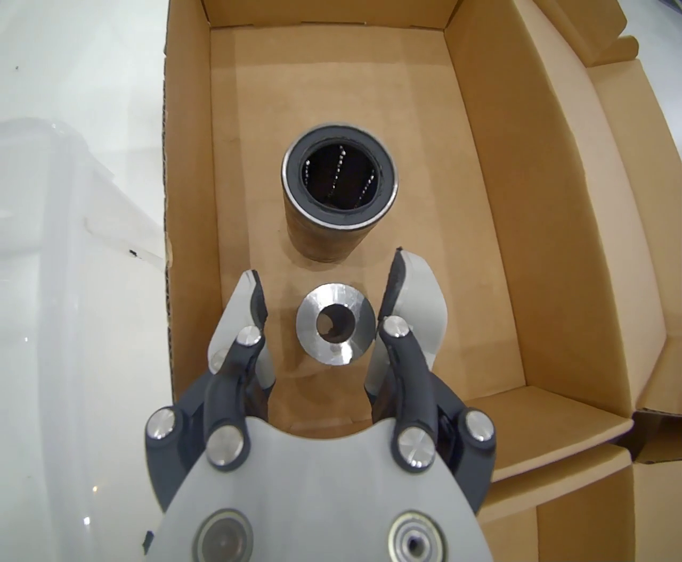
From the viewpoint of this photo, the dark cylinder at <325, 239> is 5 inches away.
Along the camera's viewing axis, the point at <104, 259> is 6 inches out.
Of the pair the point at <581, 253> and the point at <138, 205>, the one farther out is the point at <138, 205>.
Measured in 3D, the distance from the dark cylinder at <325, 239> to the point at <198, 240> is 3 inches.
